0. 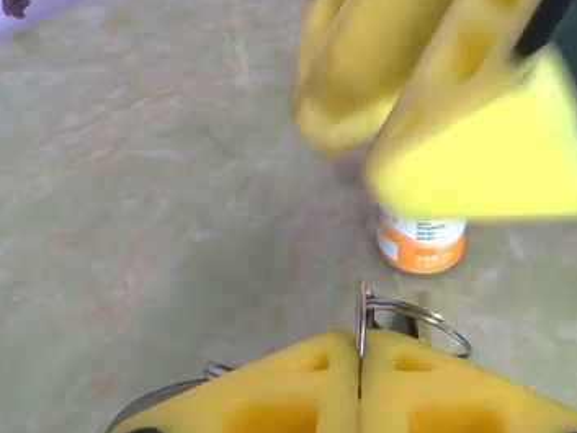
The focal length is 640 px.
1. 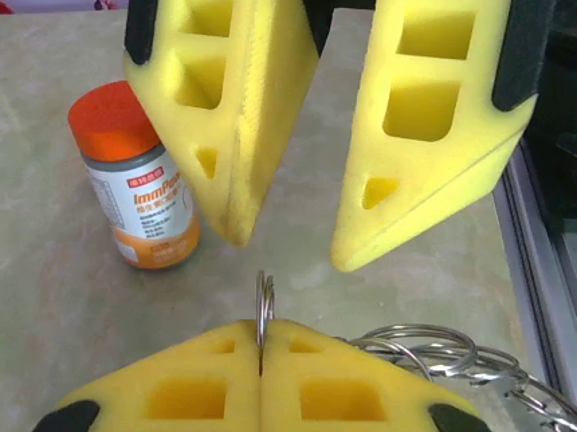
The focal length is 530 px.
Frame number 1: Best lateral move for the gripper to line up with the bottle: left.
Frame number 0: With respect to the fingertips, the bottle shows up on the right side of the frame.
